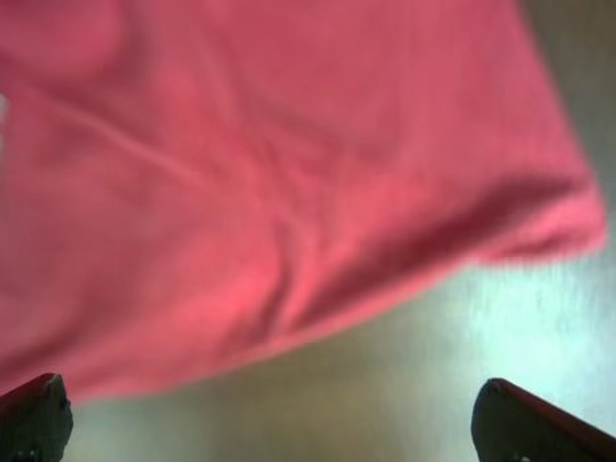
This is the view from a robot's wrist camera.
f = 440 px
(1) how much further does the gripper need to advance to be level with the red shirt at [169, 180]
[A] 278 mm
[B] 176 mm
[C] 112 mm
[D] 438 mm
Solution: B
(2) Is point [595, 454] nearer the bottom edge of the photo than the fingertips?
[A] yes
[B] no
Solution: A
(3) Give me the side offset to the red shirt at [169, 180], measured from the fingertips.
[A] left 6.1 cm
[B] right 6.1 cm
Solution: A
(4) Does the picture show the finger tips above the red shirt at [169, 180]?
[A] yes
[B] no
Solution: B
